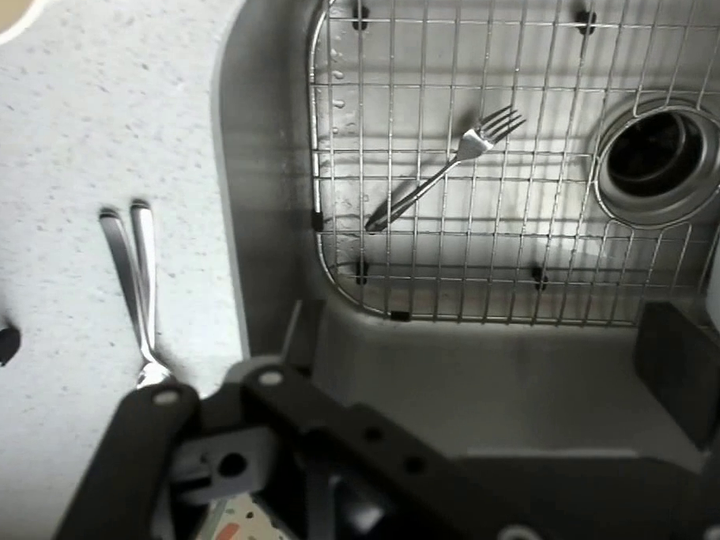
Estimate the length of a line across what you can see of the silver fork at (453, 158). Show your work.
Actual size ≈ 18.5 cm
Opposite edges: (366, 229), (515, 110)
Apparent size = √((515 − 366)² + (229 − 110)²) = 191 px
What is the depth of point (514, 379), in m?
0.585
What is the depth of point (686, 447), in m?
0.514
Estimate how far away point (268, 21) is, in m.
0.370
